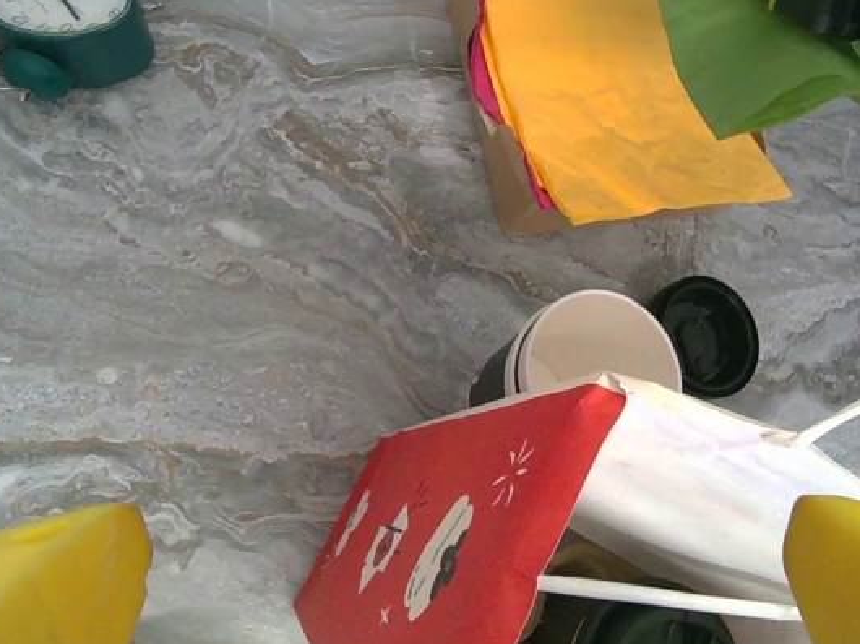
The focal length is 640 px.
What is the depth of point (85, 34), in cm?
36.0
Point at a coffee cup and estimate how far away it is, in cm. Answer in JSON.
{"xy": [593, 347], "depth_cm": 32.9}
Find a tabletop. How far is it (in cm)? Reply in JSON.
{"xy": [252, 263], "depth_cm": 40.7}
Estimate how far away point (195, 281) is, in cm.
39.3
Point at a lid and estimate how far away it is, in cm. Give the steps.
Position in the image: (706, 336)
Edges: (686, 278), (735, 393)
Apparent span = √((735 − 686)² + (393 − 278)²) = 125 px
Actual span ≈ 9.0 cm
Distance = focal length × actual span / apparent span = 640 × 9.0 / 125 = 46.1 cm
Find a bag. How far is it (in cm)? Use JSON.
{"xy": [447, 539], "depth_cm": 20.0}
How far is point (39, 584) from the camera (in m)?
0.071
